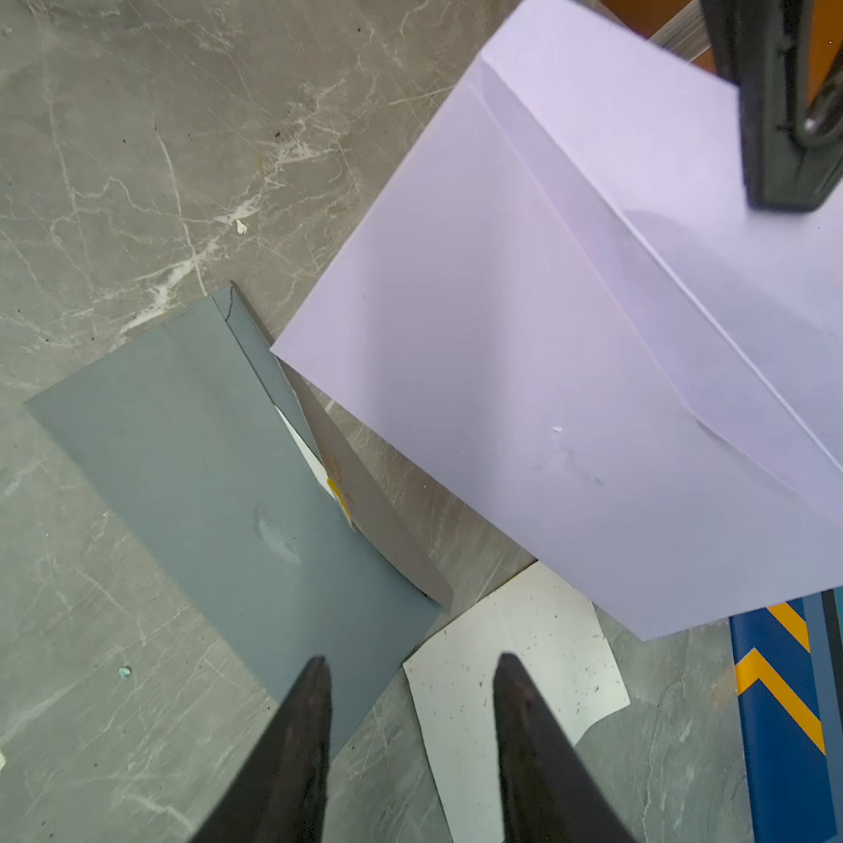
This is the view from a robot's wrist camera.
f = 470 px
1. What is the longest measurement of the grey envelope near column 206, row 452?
0.222 m
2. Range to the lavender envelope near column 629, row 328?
0.136 m
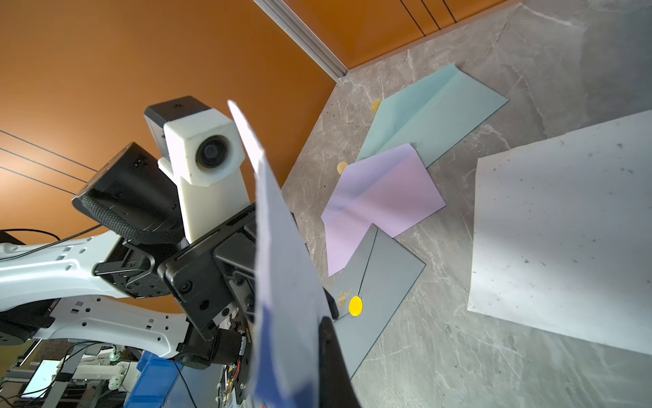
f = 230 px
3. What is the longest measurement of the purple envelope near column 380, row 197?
0.220 m
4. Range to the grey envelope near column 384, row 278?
0.317 m
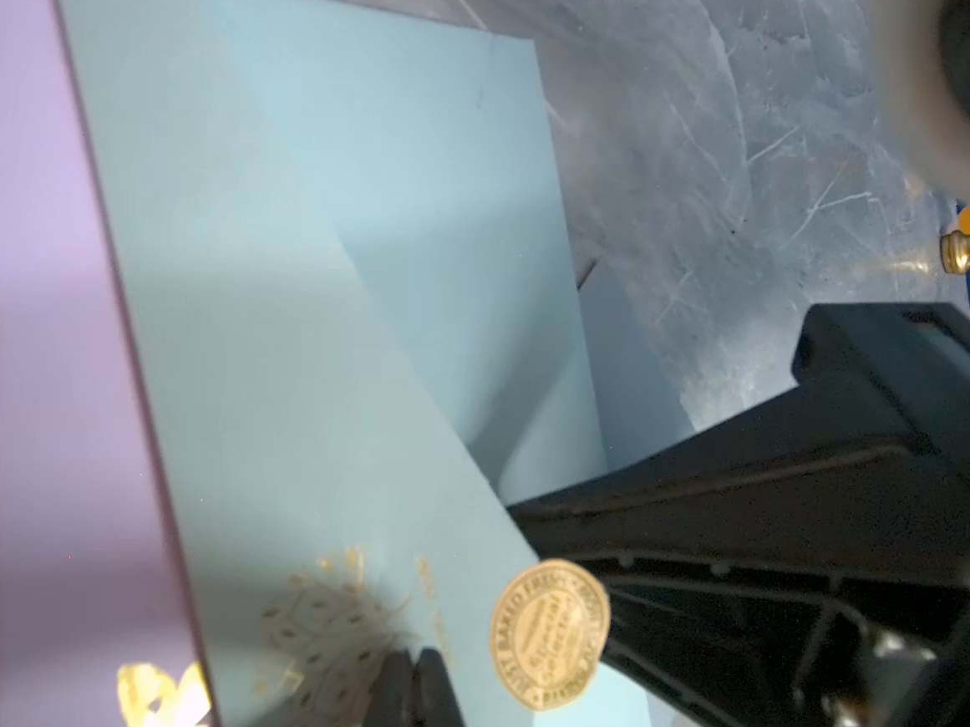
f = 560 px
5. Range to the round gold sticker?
0.112 m
